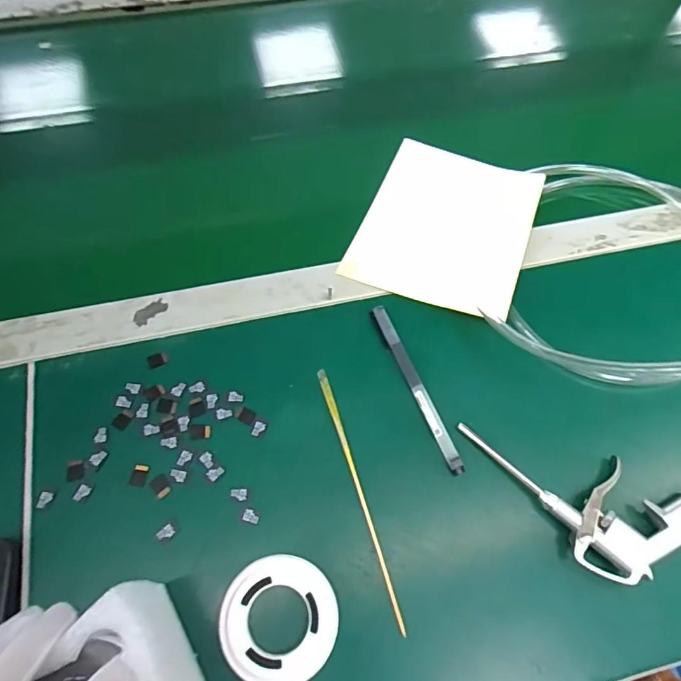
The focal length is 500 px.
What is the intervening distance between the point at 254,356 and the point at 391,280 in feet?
0.45

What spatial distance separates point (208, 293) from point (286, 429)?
0.455 ft

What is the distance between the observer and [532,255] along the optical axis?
44.9 centimetres

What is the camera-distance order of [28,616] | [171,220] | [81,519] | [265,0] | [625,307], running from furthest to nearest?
[171,220]
[265,0]
[625,307]
[81,519]
[28,616]

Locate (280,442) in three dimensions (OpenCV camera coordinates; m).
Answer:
(-0.045, 0.076, 0.369)

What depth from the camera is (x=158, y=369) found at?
0.40 m

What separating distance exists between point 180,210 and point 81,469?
2.162 ft

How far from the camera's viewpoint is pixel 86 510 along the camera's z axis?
13.82 inches

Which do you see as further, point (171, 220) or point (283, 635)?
point (171, 220)

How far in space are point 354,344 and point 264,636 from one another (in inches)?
8.43

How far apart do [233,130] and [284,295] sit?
621mm

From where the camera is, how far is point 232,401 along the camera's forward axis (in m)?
0.39

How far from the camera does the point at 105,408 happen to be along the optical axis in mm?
378

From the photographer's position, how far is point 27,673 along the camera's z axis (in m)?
0.23

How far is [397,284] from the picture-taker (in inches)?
17.15

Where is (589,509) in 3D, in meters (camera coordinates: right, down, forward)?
(0.171, 0.116, 0.343)

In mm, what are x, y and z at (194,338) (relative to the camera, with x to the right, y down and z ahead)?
(-121, -2, 411)

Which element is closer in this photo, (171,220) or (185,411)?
(185,411)

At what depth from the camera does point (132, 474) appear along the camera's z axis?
1.185ft

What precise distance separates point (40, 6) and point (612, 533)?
78.0 cm

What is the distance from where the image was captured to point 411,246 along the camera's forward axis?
18.01 inches

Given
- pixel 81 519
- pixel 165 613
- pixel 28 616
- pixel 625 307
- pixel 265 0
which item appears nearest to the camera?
pixel 28 616

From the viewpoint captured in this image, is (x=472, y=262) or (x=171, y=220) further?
(x=171, y=220)
